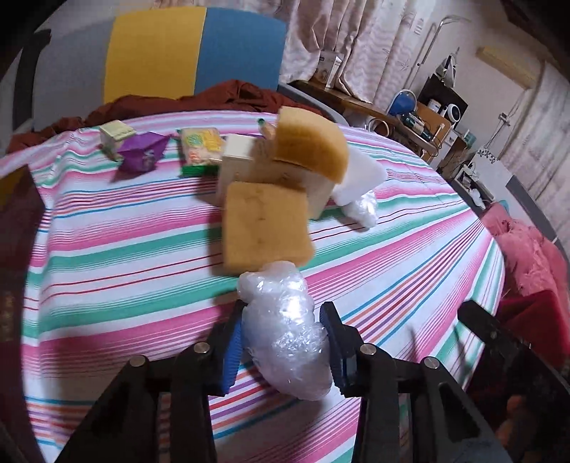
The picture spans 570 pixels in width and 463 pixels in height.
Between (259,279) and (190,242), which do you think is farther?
(190,242)

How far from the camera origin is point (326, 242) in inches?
7.53

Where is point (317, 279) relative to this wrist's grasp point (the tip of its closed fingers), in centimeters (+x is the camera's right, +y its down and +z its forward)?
(2.6, -1.2, 3.0)

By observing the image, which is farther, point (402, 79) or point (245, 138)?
point (402, 79)

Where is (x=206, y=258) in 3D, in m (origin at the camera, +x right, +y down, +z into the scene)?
(-0.053, 0.007, 0.145)

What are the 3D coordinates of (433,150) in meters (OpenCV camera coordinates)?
(1.206, -0.786, 1.314)

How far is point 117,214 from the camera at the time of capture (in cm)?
14.2

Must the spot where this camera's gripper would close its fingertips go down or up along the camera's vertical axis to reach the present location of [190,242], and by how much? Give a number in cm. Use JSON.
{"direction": "up", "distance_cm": 4.0}

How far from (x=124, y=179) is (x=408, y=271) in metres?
0.303

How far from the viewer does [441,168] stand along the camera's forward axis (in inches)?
73.85

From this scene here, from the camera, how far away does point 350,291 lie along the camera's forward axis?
0.527ft

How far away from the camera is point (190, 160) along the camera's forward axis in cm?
19.2

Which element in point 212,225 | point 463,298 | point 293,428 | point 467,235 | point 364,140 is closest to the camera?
point 293,428

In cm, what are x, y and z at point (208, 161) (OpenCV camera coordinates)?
(-7.5, -8.8, 20.0)

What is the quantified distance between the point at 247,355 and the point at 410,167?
1.802 ft

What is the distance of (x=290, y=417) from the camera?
9.3cm

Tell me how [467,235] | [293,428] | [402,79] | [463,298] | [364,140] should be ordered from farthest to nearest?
[402,79], [364,140], [467,235], [463,298], [293,428]

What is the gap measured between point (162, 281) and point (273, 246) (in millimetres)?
75

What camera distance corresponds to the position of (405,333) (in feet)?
0.481

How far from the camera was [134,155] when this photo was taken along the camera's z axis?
0.153 m

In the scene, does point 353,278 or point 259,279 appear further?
point 353,278

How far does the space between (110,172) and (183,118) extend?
18.2cm

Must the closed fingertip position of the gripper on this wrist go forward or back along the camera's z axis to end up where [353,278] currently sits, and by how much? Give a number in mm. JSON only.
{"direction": "forward", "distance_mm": 40}

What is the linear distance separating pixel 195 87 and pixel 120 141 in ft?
2.321

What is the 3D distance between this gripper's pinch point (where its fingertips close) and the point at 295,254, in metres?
0.034

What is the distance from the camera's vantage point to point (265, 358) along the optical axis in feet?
0.292

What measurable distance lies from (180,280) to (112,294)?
48mm
